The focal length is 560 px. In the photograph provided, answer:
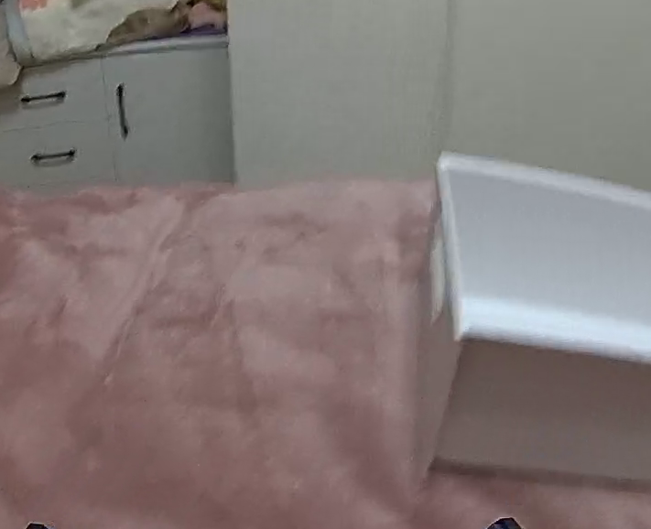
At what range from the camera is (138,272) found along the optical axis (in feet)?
1.329

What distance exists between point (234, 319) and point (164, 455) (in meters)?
0.114

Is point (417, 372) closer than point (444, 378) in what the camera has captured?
No

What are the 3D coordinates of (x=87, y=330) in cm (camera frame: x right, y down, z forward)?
(-15.4, 3.9, 34.0)

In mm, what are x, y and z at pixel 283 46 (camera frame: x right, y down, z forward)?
(-65, -392, 951)

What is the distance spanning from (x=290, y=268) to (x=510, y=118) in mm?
885

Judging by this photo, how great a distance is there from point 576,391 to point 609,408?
22 millimetres

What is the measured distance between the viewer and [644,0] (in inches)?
37.90

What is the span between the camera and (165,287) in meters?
0.389

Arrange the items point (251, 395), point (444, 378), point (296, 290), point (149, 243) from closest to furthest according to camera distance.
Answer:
1. point (444, 378)
2. point (251, 395)
3. point (296, 290)
4. point (149, 243)

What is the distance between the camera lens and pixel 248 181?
3.563ft

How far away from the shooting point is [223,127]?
53.13 inches

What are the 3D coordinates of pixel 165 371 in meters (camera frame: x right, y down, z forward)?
(-0.093, 0.061, 0.314)

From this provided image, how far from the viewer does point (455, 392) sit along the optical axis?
0.237 meters

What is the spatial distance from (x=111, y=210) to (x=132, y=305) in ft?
0.556

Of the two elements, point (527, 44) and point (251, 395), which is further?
point (527, 44)

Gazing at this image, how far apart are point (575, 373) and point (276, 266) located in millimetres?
246

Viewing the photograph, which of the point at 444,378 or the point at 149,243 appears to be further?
the point at 149,243

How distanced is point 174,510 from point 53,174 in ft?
4.578

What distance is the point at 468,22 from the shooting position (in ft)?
3.350

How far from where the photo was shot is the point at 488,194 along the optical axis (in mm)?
352

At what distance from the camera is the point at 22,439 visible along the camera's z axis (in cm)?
25.8

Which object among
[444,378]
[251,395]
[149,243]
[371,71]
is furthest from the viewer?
[371,71]
